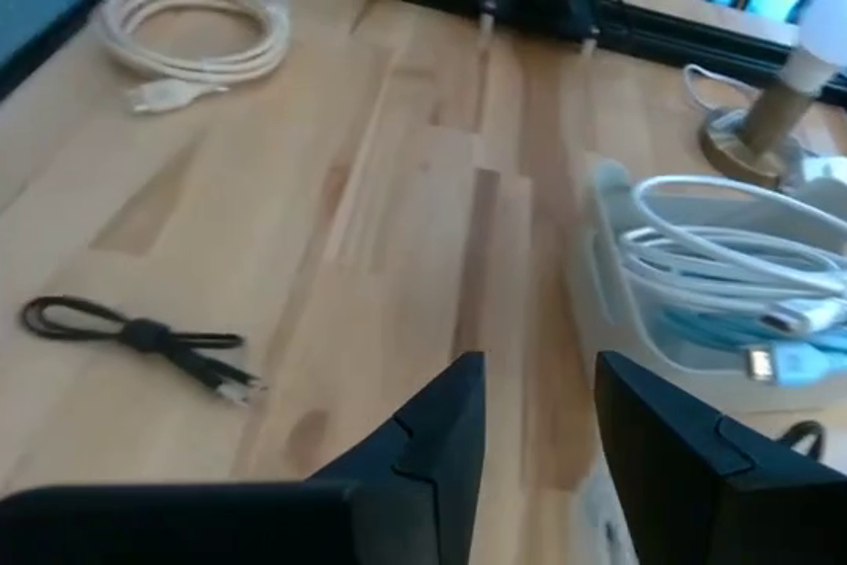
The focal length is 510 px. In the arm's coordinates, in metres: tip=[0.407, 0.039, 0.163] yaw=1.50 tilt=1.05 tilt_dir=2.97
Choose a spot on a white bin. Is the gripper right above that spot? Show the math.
White bin: pixel (617, 327)
Spot straight below the gripper: (459, 545)
Offset right in the image ≈ 0.069 m
Offset up in the image ≈ 0.090 m
Image right, in the arm's axes = (cos(yaw), sin(yaw)) = (cos(1.50), sin(1.50)) = (0.071, 0.997)
Image up, in the arm's axes = (-sin(yaw), cos(yaw)) = (-0.997, 0.071)
Move = offset right · image right + offset up · image up = 0.069 · (0.071, 0.997) + 0.090 · (-0.997, 0.071) = (-0.085, 0.075) m
Goal = tip + move = (0.407, 0.039) + (-0.085, 0.075) = (0.322, 0.114) m
Length of the move = √((-0.085)² + 0.075²) = 0.113 m
Lined up (within 0.02 m)? 0.113 ≥ 0.02, so no
